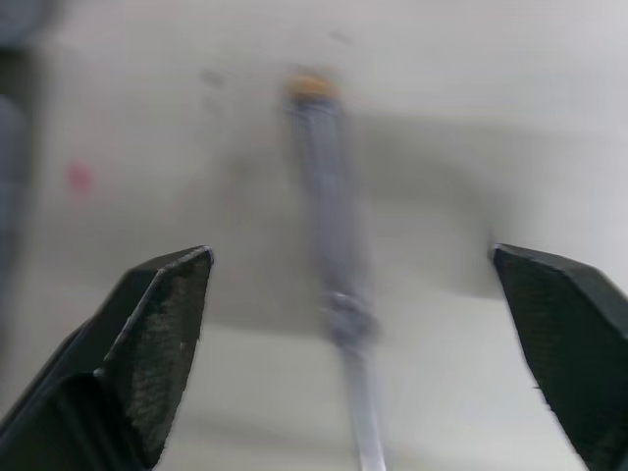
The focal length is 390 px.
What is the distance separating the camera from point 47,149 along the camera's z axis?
12.2 centimetres

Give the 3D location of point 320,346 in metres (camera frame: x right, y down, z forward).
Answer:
(0.002, 0.033, 0.116)

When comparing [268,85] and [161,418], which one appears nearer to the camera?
[161,418]

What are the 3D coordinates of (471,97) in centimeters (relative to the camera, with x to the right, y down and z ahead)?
(4.6, -4.0, 11.0)

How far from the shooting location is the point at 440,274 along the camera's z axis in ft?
0.367

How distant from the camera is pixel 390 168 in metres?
0.113

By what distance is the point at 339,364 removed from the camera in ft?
0.380

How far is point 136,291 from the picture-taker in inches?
2.63

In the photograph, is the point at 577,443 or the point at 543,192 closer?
the point at 577,443

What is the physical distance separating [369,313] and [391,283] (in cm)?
1.1

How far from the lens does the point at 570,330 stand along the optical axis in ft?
0.228

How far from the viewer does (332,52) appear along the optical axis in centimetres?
11.4

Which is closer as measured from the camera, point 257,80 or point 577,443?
point 577,443

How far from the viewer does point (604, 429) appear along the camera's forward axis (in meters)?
0.062

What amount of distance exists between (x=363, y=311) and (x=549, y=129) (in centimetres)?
7.5

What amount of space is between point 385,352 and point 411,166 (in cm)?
5.6

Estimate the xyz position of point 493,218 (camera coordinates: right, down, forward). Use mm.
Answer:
(52, -5, 110)

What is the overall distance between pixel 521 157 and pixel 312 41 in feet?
0.230

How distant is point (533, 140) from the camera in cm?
10.9

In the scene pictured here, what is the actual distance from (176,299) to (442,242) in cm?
7.5
